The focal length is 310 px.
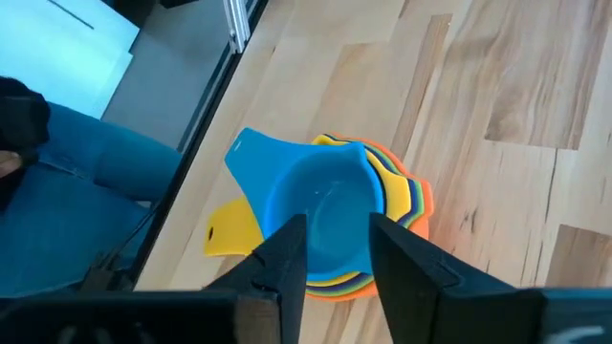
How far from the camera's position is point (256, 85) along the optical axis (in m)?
0.327

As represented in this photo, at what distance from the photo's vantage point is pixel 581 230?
0.477ft

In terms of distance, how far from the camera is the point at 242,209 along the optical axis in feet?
0.600

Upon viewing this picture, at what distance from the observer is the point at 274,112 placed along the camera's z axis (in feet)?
0.971

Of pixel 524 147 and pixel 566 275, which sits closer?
pixel 566 275

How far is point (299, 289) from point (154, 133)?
2.550 metres

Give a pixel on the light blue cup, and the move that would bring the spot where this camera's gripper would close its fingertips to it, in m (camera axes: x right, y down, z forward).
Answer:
[320,206], offset (-0.006, 0.000, 0.064)

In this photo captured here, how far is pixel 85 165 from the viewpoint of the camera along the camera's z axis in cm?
67.2

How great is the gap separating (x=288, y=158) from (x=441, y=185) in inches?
3.72

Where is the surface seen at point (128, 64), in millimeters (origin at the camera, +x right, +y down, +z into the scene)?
(-1899, -1122, 3166)

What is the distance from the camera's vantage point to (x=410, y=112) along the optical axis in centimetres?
21.7

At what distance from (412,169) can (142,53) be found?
358.3 centimetres

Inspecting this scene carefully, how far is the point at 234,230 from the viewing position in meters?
0.183

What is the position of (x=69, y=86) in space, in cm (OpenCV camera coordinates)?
(-219.9, -78.3, 276.5)

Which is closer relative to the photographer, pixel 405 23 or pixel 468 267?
pixel 468 267

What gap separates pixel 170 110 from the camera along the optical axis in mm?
2303

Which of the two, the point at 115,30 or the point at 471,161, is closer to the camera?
the point at 471,161

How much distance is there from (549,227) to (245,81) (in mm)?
299
